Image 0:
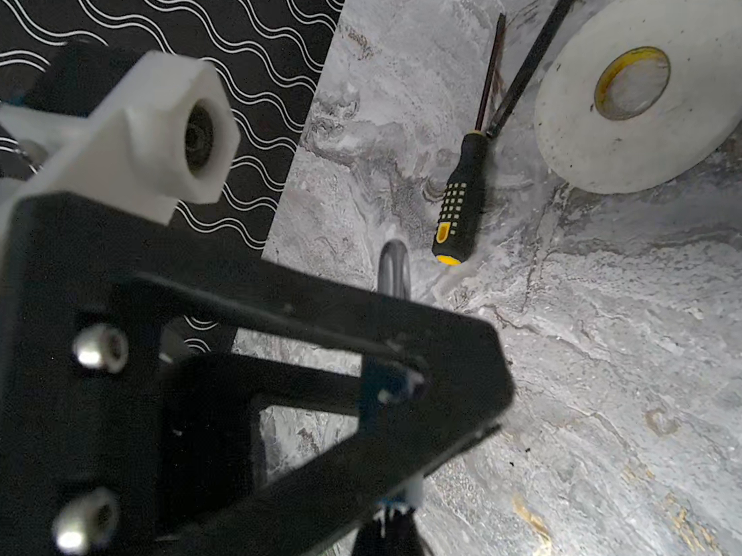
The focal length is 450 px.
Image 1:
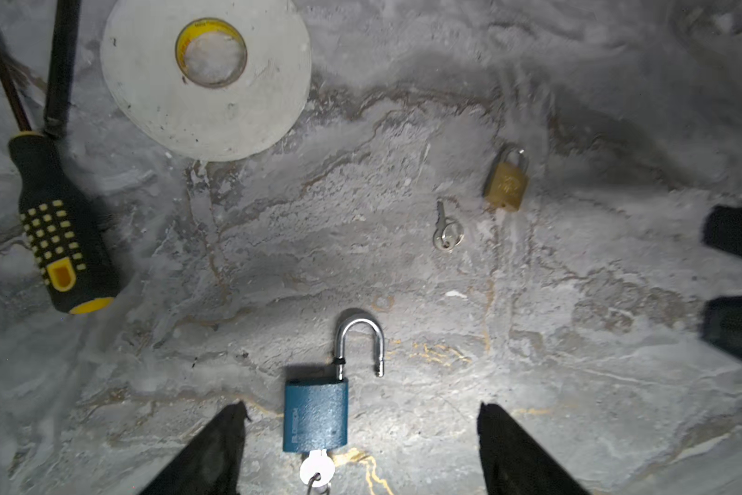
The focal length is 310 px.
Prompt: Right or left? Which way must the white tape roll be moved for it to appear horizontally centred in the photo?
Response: right

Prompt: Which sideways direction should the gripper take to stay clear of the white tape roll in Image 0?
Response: left

